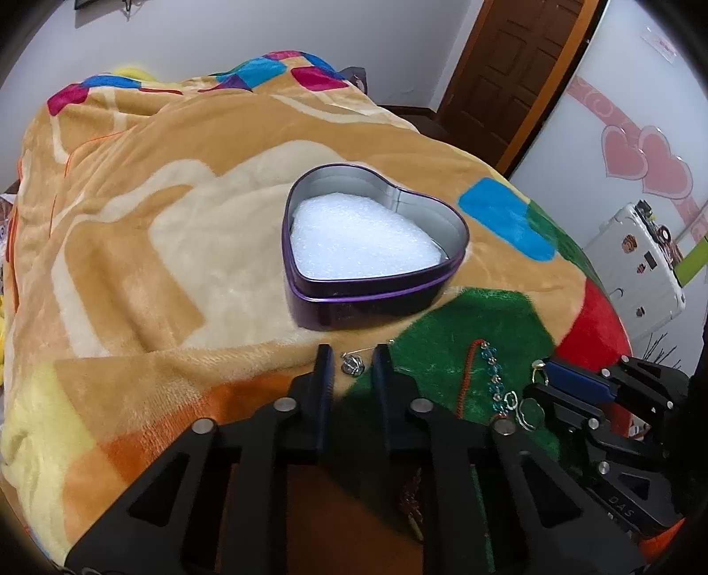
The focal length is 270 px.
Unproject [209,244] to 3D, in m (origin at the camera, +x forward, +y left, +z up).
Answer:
(0.137, 0.082, 0.023)

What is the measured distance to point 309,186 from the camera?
153 millimetres

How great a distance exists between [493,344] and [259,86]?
63.7cm

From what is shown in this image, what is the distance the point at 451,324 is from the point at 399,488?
8.6 centimetres

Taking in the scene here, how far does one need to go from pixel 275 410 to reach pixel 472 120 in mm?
2104

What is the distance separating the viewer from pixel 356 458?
0.092 meters

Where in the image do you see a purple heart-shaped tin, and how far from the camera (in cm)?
[376, 305], 11.6 cm

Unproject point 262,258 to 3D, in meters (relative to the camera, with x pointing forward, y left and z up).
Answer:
(0.143, 0.051, 0.015)

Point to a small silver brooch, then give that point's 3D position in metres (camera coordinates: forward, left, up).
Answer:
(353, 365), at (0.119, 0.001, -0.036)

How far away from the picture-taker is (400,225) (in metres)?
0.151

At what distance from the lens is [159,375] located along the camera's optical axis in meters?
0.083

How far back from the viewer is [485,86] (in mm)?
1321

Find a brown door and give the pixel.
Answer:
(518, 67)

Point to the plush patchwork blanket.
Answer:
[177,248]

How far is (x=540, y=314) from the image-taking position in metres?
0.144

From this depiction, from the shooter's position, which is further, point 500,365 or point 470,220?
point 470,220

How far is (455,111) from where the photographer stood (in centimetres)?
163.1

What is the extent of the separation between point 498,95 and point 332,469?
2.025 meters

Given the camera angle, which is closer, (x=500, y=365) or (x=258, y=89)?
(x=500, y=365)

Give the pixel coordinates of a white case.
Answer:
(637, 261)

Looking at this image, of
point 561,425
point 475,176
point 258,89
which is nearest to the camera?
point 561,425

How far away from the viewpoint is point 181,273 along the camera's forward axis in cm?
12.3
